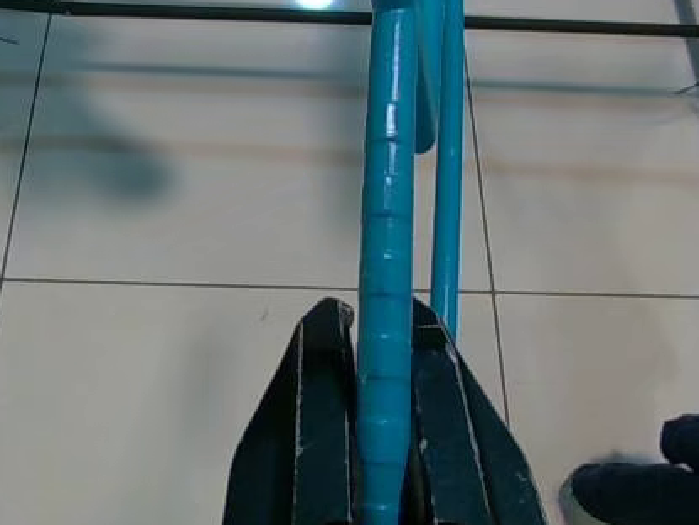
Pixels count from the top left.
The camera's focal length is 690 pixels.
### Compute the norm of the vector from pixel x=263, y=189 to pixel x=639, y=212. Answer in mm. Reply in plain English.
approx 480 mm

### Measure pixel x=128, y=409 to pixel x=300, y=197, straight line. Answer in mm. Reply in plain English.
Close to 313 mm.

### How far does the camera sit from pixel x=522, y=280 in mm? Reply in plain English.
I'd estimate 833 mm.

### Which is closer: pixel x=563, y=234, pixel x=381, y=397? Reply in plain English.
Pixel x=381, y=397 is closest.

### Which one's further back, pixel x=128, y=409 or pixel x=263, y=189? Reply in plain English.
Probably pixel x=263, y=189.

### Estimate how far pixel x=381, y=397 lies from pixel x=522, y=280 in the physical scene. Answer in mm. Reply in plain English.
Approximately 786 mm.

